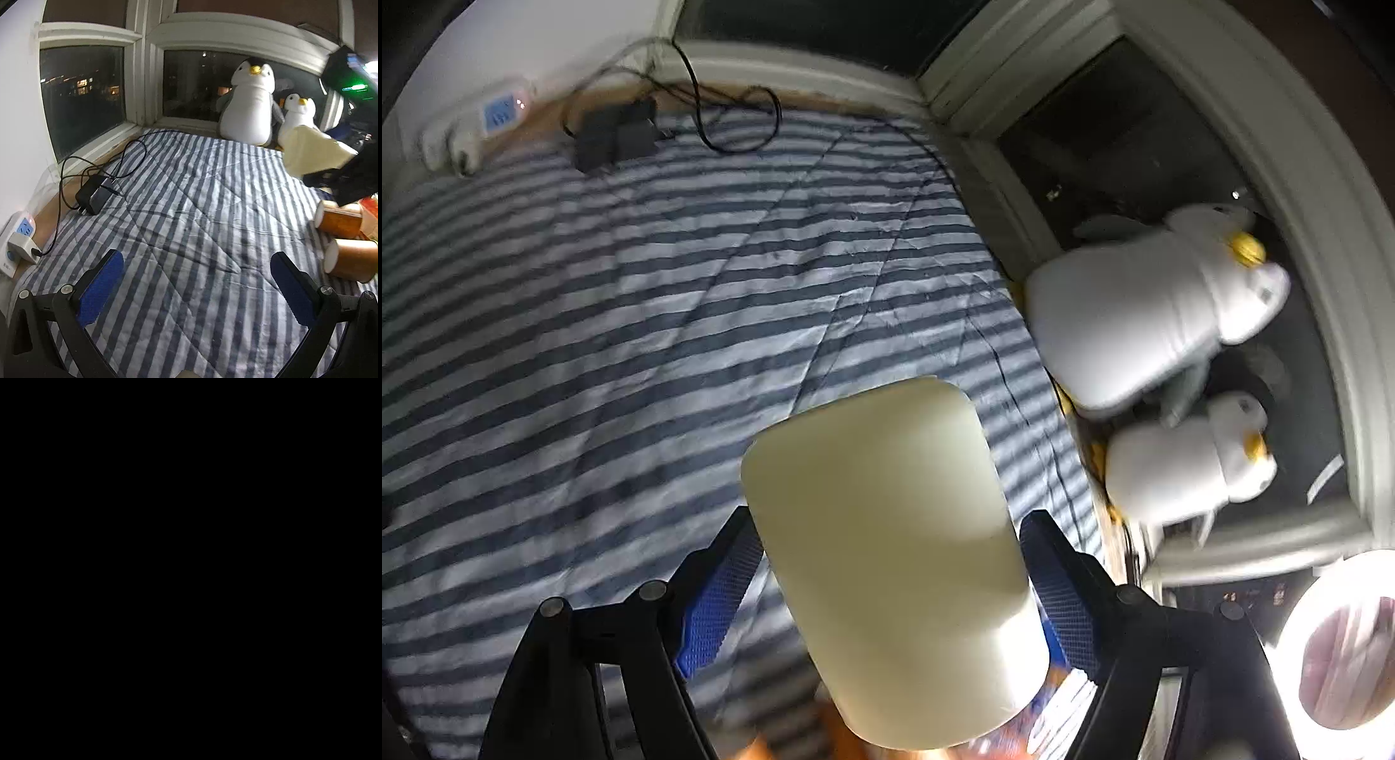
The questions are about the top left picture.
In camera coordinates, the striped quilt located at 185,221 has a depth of 28 cm.
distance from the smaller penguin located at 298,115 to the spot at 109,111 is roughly 64 cm
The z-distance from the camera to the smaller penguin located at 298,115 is 46 cm.
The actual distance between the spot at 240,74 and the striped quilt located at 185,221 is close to 46 cm.
